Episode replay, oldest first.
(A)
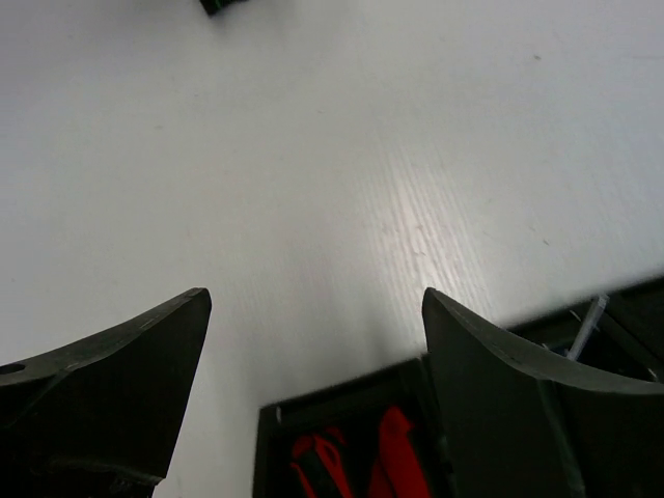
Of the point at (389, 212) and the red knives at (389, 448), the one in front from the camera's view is the red knives at (389, 448).
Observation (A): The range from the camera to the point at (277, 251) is 33.6 cm.
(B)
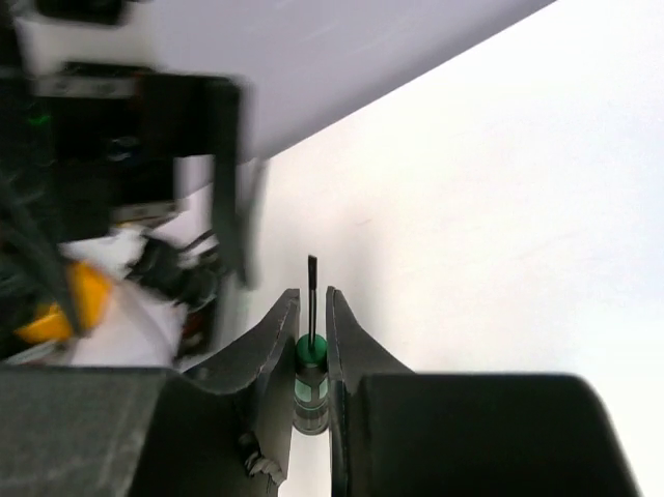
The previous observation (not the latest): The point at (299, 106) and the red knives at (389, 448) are 27.7 cm apart.
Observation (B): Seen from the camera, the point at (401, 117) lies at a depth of 60.4 cm.
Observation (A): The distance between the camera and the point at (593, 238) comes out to 30.1 cm.
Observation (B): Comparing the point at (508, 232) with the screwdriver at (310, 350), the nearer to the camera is the screwdriver at (310, 350).
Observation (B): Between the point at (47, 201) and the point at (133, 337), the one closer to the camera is the point at (47, 201).
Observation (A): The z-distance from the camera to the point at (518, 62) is 32.8 cm.
